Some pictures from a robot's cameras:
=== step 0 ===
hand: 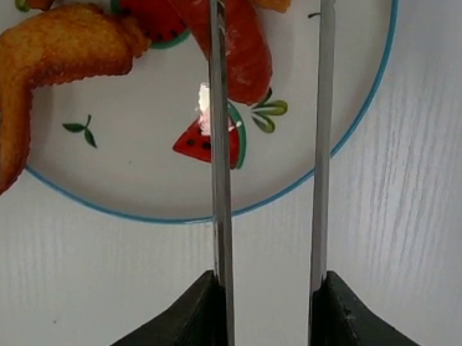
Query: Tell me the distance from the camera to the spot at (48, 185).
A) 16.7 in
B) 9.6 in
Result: B
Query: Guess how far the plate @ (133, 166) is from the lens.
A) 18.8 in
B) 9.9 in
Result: B
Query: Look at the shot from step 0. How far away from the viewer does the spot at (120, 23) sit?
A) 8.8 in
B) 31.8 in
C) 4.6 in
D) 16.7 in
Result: A
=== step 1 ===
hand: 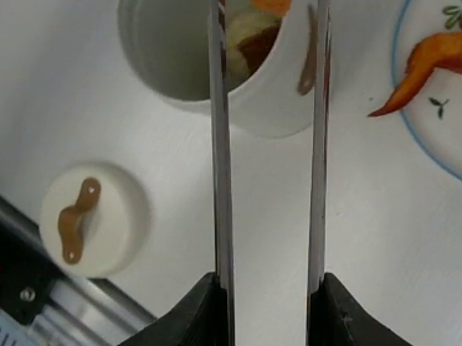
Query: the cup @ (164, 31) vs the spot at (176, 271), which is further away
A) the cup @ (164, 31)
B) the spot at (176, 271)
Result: B
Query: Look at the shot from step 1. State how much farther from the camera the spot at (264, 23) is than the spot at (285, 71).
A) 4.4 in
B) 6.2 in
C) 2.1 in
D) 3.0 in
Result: D
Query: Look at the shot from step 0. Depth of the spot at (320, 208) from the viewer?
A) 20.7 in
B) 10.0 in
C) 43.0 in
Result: B
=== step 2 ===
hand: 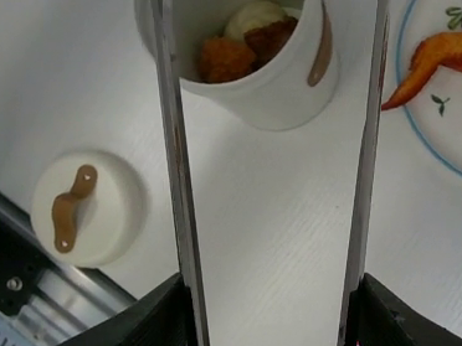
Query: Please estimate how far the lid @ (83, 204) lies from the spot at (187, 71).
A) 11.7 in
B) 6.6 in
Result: B
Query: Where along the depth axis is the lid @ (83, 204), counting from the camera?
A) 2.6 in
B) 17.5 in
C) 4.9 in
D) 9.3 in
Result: B
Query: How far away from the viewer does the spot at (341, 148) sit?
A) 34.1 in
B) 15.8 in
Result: B
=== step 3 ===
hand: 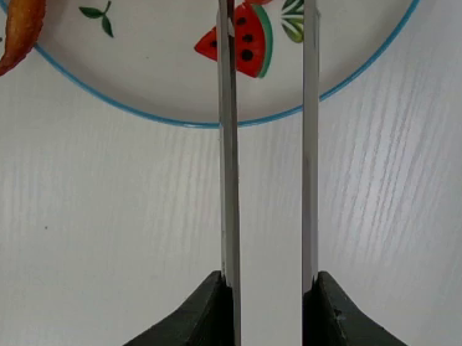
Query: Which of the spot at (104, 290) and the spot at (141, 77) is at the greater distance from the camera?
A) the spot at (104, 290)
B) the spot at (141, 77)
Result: A
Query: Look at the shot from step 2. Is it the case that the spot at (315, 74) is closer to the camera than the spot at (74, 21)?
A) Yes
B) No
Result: A
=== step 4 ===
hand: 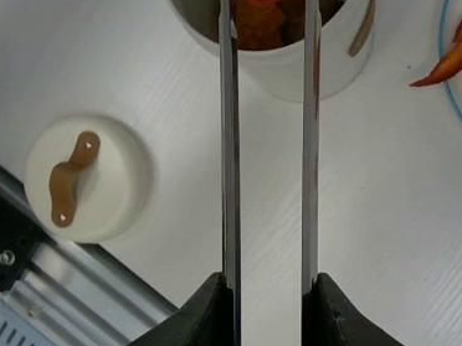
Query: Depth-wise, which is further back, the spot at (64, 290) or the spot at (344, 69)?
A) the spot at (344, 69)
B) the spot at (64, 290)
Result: B
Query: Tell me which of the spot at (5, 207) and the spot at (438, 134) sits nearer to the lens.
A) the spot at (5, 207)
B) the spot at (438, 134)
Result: B
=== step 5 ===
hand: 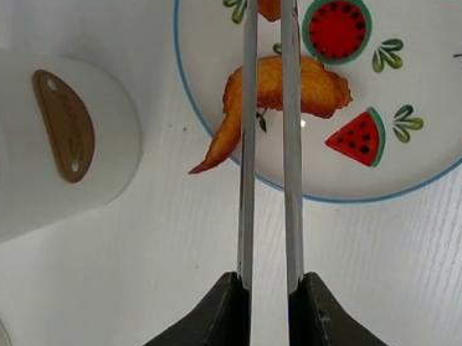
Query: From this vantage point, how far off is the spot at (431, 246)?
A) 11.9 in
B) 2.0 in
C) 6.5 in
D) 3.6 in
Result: A
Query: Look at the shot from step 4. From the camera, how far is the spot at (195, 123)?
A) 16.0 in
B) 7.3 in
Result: A
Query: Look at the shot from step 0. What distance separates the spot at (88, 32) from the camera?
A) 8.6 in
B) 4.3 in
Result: A
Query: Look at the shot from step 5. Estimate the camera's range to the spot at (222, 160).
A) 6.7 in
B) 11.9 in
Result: B
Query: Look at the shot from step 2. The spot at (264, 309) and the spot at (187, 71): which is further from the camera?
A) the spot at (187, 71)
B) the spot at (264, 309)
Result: B
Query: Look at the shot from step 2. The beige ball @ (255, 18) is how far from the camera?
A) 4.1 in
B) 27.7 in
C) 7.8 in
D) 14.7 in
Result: D
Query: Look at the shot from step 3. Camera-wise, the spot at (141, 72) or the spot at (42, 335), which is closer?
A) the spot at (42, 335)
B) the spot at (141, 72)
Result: B
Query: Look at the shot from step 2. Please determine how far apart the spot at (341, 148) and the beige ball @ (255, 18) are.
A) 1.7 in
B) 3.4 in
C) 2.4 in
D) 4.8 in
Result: D
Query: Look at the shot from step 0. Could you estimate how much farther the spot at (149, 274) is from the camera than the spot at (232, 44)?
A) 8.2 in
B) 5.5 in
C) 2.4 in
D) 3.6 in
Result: C
